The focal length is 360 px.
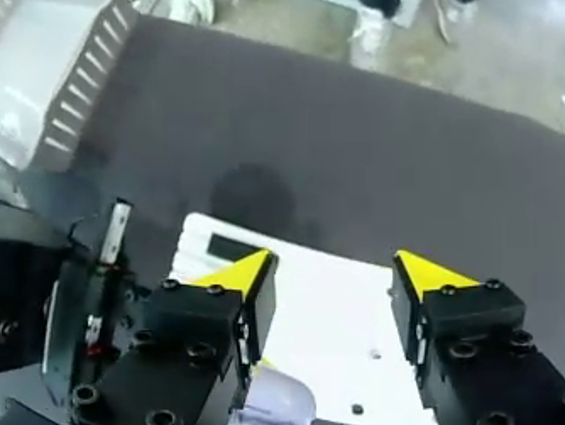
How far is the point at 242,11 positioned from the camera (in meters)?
1.170

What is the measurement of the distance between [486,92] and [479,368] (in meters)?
1.176

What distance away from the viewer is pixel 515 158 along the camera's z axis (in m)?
0.301

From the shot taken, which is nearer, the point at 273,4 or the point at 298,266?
the point at 298,266

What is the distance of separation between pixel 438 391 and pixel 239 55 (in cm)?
35.8

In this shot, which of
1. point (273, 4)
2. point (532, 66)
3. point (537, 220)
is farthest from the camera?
point (273, 4)

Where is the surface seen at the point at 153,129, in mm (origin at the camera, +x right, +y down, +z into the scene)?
(-138, -79, 353)

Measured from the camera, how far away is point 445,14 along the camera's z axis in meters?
1.018

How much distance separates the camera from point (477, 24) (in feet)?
3.281

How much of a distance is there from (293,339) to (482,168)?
24.0 centimetres

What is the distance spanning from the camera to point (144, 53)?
1.199 ft

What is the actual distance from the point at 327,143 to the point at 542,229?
234 millimetres

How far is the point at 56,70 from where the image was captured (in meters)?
0.392

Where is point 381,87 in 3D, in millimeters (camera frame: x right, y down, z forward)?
(97, -123, 329)

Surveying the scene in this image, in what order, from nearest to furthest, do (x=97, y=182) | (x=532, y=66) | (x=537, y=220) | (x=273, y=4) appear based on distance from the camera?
(x=537, y=220) → (x=97, y=182) → (x=532, y=66) → (x=273, y=4)

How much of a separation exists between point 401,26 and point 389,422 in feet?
3.742

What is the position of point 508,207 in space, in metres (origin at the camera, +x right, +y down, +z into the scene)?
(0.215, 0.005, 0.298)

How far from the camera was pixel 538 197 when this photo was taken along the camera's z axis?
29.4cm

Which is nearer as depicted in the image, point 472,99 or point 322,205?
point 322,205

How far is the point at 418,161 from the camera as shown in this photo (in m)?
0.316

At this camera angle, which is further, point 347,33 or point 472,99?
point 347,33

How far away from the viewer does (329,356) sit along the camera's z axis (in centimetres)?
30.5

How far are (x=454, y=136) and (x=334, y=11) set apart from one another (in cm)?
104.1
